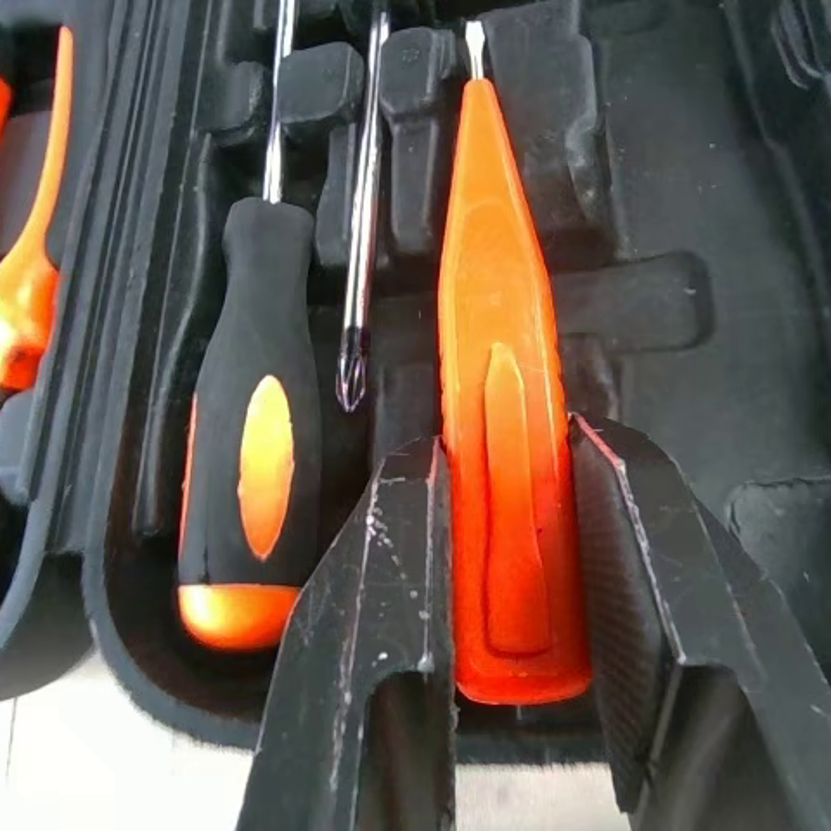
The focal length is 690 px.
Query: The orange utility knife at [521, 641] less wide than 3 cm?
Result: yes
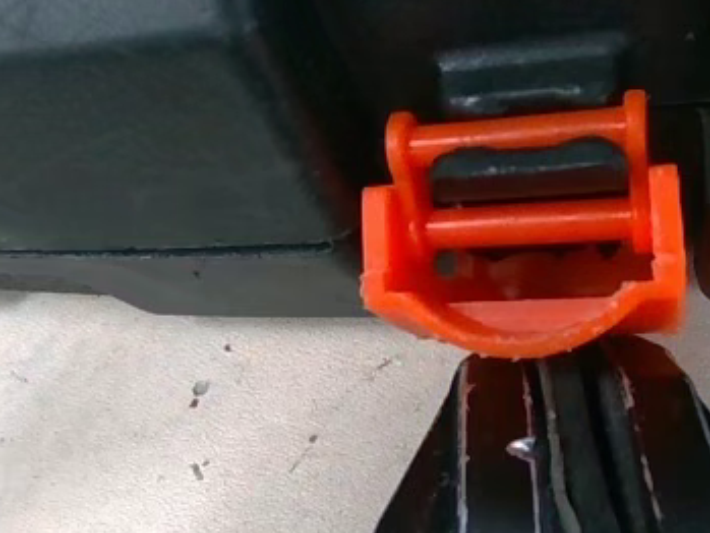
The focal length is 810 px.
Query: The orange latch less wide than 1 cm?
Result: no
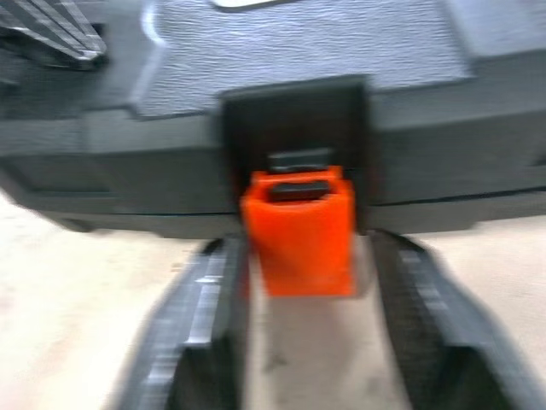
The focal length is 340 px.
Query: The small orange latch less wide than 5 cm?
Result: yes
